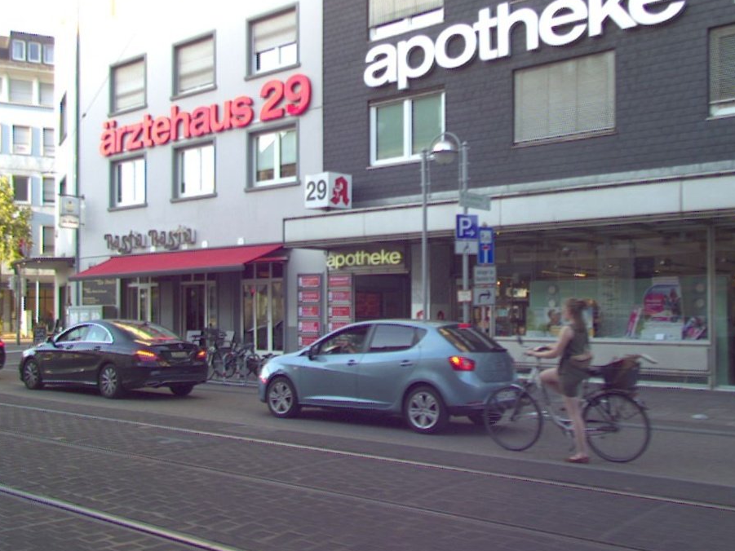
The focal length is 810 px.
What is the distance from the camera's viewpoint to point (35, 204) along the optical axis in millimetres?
50859

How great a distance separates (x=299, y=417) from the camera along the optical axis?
1161 centimetres

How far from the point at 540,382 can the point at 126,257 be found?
65.3ft

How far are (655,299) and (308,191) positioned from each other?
8214 mm

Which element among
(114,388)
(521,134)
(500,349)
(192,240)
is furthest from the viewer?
(192,240)

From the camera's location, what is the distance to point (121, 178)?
2681 cm

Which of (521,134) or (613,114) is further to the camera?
(521,134)

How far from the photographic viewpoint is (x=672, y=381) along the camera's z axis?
15784mm

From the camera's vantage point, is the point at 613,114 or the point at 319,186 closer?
the point at 613,114

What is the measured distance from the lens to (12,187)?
50.4m

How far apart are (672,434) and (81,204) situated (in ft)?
73.7

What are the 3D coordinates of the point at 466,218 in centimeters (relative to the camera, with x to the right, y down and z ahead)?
(194, -109, 1636)

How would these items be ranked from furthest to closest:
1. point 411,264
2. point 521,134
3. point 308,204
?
point 308,204 → point 411,264 → point 521,134

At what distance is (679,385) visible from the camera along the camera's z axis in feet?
52.2

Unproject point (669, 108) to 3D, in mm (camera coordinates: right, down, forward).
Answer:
(5579, -3013, 15494)

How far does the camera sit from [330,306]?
67.6ft

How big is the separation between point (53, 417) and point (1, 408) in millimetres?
1856

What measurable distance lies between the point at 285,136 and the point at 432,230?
700 centimetres

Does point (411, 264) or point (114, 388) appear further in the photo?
point (411, 264)

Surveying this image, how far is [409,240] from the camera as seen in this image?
1722 centimetres

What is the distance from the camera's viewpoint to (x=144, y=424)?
10.3 m

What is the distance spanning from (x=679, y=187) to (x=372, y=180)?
7.86 metres

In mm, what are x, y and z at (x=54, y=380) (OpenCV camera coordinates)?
(-6075, 1967, 15431)
